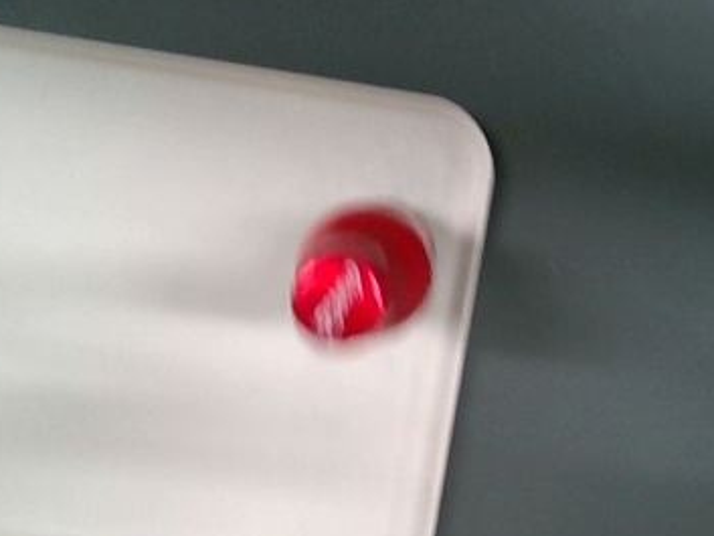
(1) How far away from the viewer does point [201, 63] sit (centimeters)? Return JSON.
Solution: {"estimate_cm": 39.9}
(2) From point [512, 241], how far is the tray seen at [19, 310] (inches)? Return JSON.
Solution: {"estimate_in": 10.1}
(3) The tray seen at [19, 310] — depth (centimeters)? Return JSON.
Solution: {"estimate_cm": 41.9}
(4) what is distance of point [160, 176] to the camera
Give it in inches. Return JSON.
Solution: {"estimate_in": 16.0}
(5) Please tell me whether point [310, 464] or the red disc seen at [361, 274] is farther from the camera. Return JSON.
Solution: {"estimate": "point [310, 464]"}
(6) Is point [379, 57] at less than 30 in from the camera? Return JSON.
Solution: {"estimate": true}
